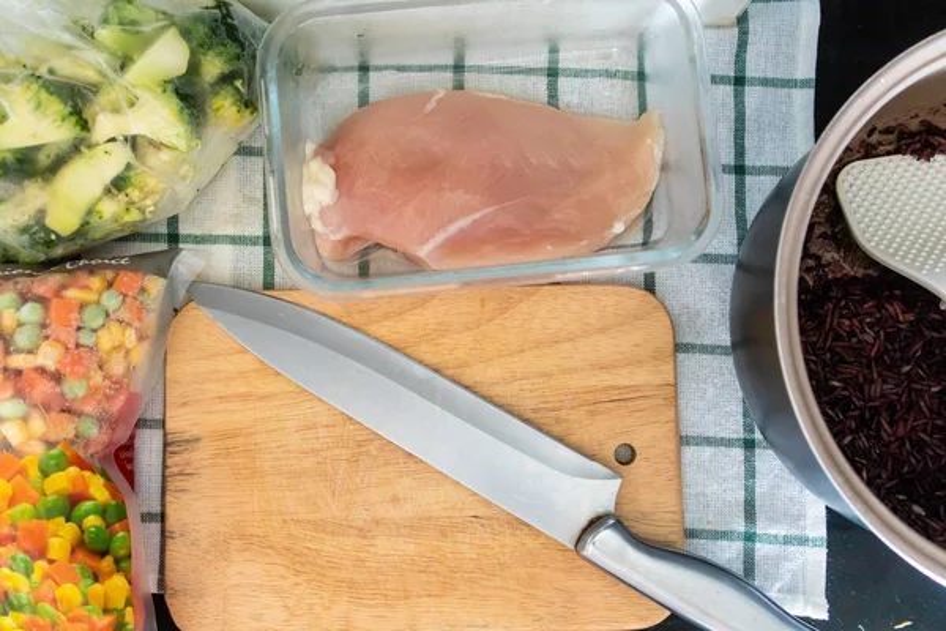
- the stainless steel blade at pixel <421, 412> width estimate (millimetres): 34
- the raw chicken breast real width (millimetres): 74
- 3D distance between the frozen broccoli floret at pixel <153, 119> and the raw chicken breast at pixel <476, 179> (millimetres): 138
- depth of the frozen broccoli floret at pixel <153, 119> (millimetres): 512
